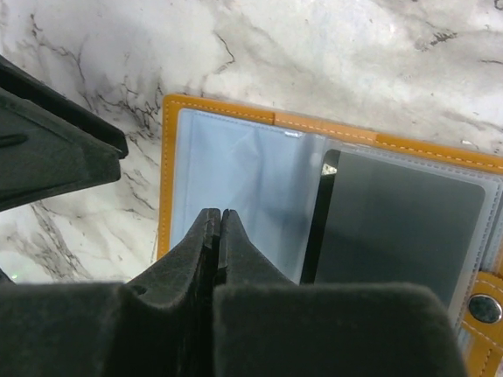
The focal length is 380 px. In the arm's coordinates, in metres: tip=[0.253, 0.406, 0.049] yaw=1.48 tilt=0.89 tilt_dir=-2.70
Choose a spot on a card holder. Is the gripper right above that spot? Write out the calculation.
Card holder: at (248, 156)
Going straight down, the gripper lands at: (260, 202)
Error right in the image ≈ -0.006 m
Error up in the image ≈ 0.021 m
Image right, in the arm's axes = (cos(yaw), sin(yaw)) = (cos(1.48), sin(1.48)) = (0.091, 0.996)
Image up, in the arm's axes = (-sin(yaw), cos(yaw)) = (-0.996, 0.091)
Move = error right * image right + error up * image up = -0.006 * (0.091, 0.996) + 0.021 * (-0.996, 0.091) = (-0.021, -0.004) m
Target = tip + move = (0.253, 0.406) + (-0.021, -0.004) = (0.232, 0.402) m
Length of the move = sqrt((-0.021)^2 + (-0.004)^2) = 0.021 m
Lined up (within 0.02 m)? 0.021 >= 0.02, so no
